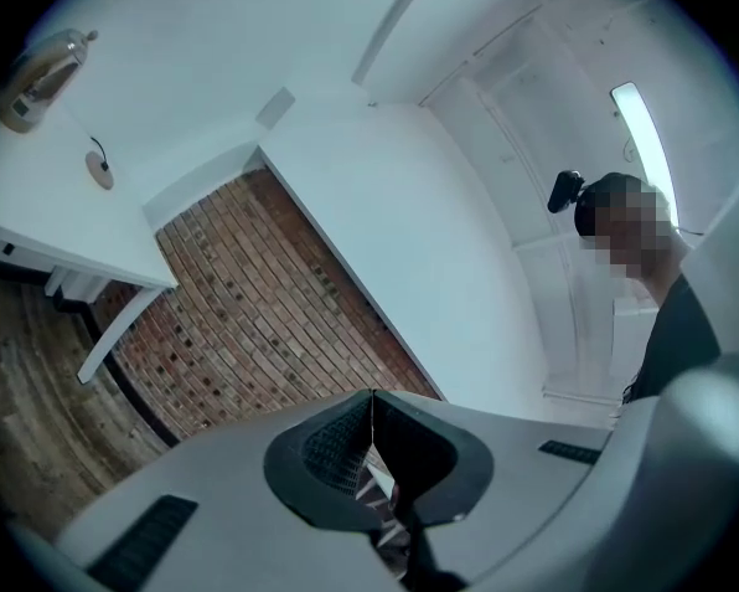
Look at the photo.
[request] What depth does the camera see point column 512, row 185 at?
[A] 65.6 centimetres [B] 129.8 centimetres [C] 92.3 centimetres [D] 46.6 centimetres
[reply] B
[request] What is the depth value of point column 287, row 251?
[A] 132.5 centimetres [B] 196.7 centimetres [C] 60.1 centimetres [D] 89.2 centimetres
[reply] D
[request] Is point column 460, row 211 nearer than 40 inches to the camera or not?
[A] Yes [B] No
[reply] B
